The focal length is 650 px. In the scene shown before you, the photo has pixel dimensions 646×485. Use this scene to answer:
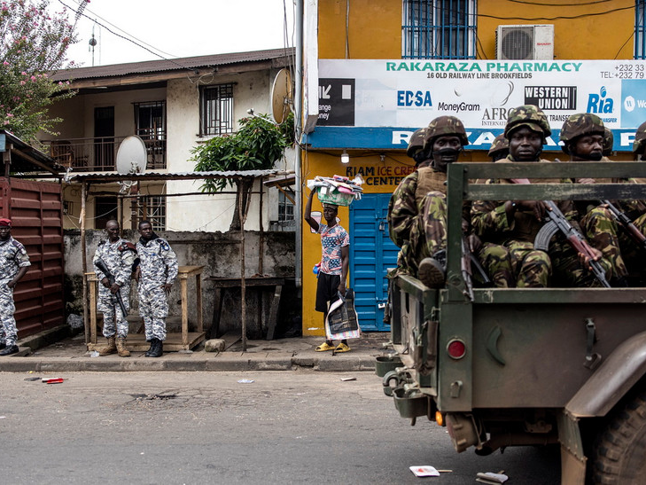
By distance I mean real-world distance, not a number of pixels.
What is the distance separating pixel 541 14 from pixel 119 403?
317 inches

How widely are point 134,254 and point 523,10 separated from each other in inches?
265

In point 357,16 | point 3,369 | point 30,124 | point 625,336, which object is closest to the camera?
point 625,336

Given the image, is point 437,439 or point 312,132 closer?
point 437,439

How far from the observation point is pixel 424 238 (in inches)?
149

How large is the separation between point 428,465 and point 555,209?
201 cm

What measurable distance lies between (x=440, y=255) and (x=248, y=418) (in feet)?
9.85

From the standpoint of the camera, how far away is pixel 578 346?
3.08m

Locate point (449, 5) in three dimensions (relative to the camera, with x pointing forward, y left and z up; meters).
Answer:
(9.92, -1.94, 3.63)

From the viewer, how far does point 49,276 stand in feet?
32.8

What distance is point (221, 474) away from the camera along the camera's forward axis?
4.30 meters

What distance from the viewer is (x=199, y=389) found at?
690 centimetres

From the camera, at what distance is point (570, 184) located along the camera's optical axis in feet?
10.1

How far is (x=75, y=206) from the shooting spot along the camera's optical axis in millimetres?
19698

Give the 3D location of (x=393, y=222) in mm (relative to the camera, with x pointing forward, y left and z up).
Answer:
(4211, -456, 127)

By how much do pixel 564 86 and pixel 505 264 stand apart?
22.2 ft

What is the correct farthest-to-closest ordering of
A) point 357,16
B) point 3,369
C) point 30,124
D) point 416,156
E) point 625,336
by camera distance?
point 30,124 → point 357,16 → point 3,369 → point 416,156 → point 625,336

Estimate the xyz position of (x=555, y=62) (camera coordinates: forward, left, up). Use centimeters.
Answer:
(930, -334, 259)

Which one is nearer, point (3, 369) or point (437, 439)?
point (437, 439)

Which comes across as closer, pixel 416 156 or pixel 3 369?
pixel 416 156

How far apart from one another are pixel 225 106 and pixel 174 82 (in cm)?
167

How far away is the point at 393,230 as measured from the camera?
4207 millimetres

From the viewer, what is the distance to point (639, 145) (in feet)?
14.4
